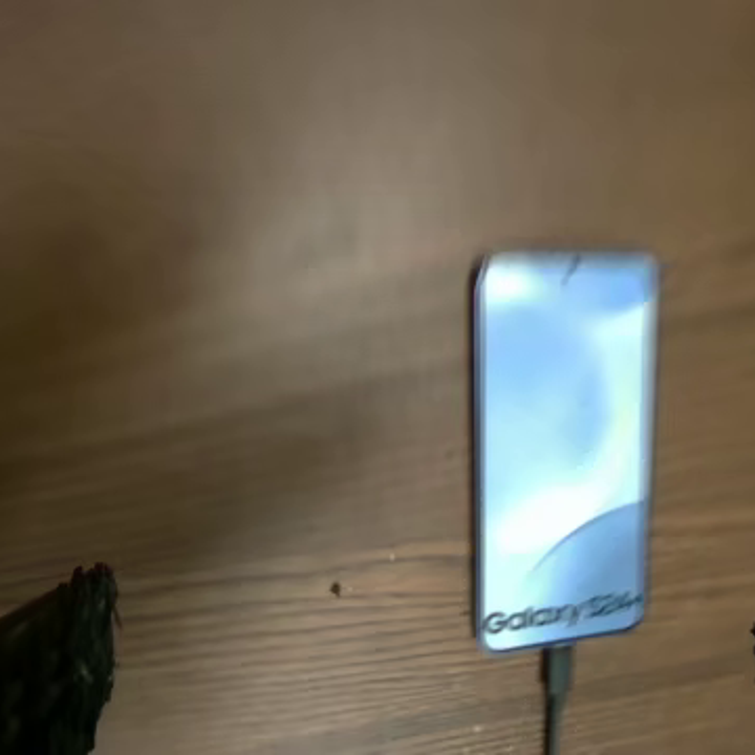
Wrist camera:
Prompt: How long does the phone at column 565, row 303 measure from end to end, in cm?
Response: 15.8 centimeters.

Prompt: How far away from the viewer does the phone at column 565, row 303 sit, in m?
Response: About 0.263 meters.

